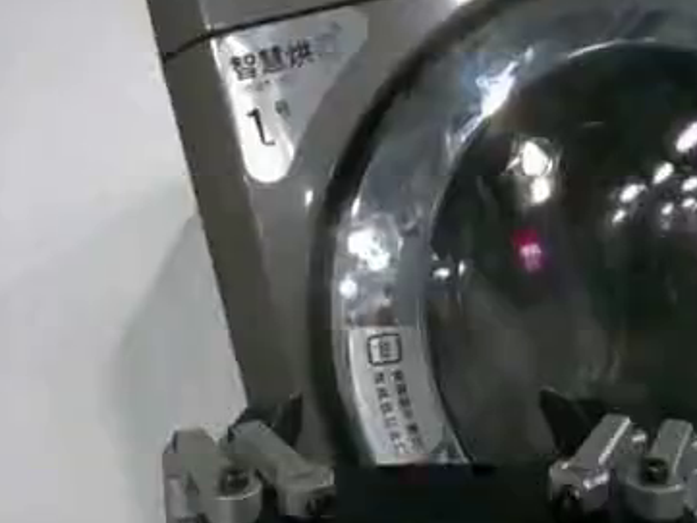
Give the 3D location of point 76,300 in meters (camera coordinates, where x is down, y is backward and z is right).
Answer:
(0.075, -1.290, -0.529)

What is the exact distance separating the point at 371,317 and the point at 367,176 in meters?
0.113

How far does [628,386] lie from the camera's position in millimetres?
572

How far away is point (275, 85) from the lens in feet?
1.677

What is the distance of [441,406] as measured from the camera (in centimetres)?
50.8

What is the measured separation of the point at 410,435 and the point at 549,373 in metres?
0.148

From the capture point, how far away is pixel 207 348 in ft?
4.328

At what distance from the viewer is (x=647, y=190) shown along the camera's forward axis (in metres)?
0.569

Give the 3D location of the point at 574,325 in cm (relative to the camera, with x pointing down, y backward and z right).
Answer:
(5.8, -56.4, 20.5)

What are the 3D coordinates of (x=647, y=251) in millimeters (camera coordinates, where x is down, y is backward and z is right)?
(-9, -569, 278)

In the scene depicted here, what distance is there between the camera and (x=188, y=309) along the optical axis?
1321 mm

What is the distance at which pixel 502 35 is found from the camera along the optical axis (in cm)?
51.8

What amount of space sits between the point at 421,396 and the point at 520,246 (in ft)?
0.528

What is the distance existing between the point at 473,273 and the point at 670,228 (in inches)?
7.78

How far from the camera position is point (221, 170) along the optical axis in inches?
20.33

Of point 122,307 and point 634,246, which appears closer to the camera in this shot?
point 634,246

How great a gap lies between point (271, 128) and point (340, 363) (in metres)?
0.194

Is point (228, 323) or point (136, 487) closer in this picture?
point (228, 323)

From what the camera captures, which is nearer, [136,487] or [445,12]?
[445,12]

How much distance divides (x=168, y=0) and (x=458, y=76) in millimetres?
243

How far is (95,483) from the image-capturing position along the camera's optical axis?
1.261 metres
